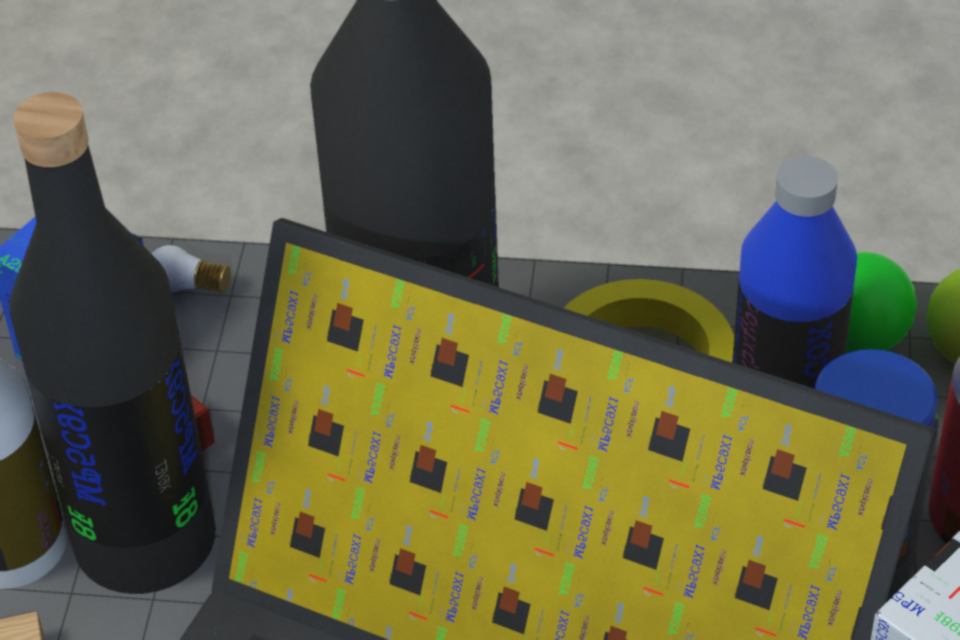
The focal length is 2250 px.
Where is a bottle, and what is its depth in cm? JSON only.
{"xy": [106, 370], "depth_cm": 104.5}
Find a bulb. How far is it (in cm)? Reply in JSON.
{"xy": [192, 271], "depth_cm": 130.1}
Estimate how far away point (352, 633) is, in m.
1.131
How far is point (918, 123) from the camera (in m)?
2.697
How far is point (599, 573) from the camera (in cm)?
106.8
